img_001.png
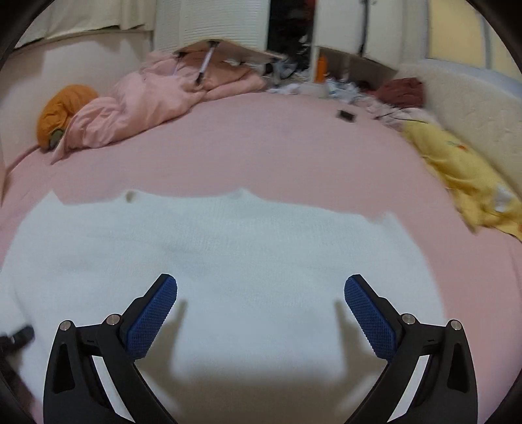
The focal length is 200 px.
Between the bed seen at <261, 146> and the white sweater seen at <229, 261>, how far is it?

roughly 9.6 inches

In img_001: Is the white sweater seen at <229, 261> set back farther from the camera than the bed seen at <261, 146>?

no

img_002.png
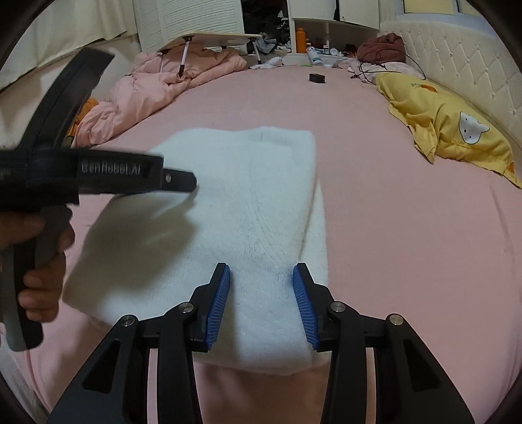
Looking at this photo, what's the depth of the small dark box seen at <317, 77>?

Somewhere near 25.7 inches.

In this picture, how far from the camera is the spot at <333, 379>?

Somewhere near 1.7 inches.

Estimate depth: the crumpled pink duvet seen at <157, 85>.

It's roughly 22.7 inches from the lens.

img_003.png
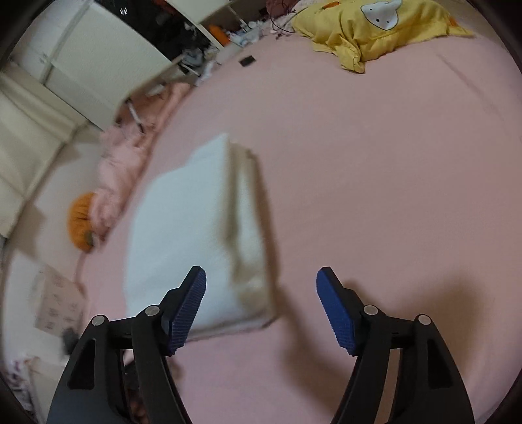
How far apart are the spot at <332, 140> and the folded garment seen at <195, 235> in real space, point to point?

Estimated: 7.6 inches.

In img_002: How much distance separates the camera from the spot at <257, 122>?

It's 15.4 inches away.

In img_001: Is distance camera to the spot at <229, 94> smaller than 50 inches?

yes

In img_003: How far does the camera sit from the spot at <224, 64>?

Looks like 40.7 inches.

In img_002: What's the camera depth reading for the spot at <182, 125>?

Depth: 17.5 inches.

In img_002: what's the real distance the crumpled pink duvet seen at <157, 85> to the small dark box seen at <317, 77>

Approximately 25.3 inches.

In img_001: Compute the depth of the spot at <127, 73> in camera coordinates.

Depth: 17.4 inches.

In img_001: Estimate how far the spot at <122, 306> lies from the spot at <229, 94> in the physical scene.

About 33.2 inches, straight-line.

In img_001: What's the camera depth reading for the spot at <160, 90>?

I'd estimate 17.5 inches.

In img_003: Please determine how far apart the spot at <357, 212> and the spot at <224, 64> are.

Looks like 54.4 inches.

